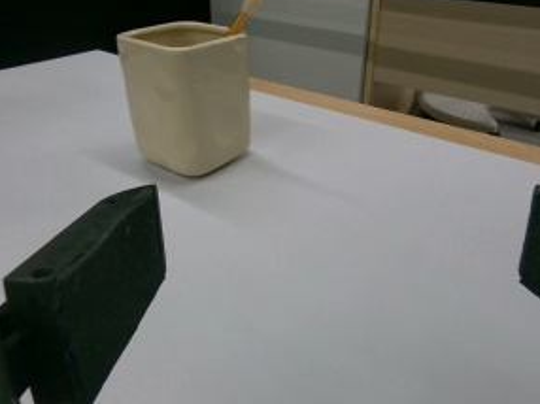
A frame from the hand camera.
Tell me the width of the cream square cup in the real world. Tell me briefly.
My estimate is 94mm.
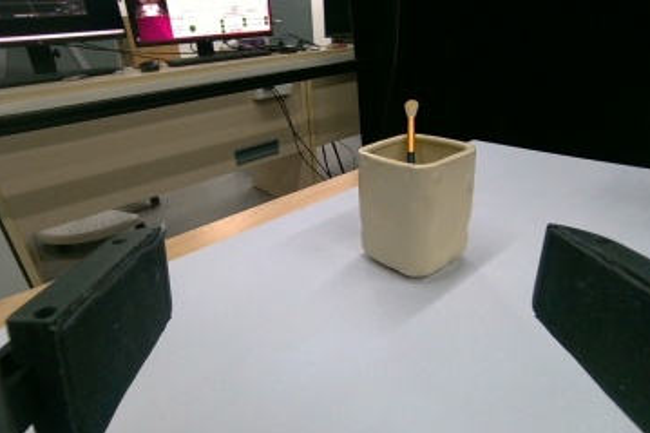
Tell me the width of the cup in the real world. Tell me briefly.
My estimate is 96mm.
